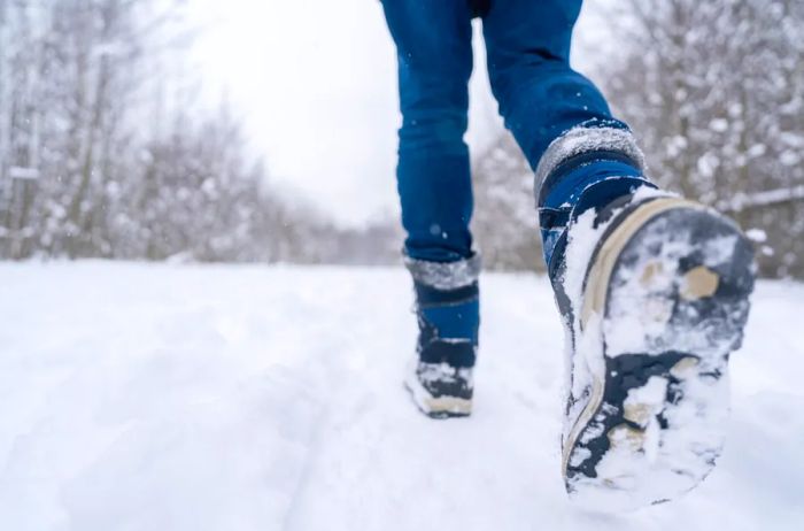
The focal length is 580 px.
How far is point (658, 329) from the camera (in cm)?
45.7
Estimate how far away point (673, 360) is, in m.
0.468
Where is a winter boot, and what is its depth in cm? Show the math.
Pixel: (638, 322)
Edge pixels: (613, 129), (658, 501)
Span in pixels = √((658 - 613)² + (501 - 129)²) = 375 px
Physical span ≈ 31.0 cm
Distance from the camera = focal length × physical span / span in pixels = 580 × 31.0 / 375 = 47.9 cm
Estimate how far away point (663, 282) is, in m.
0.450
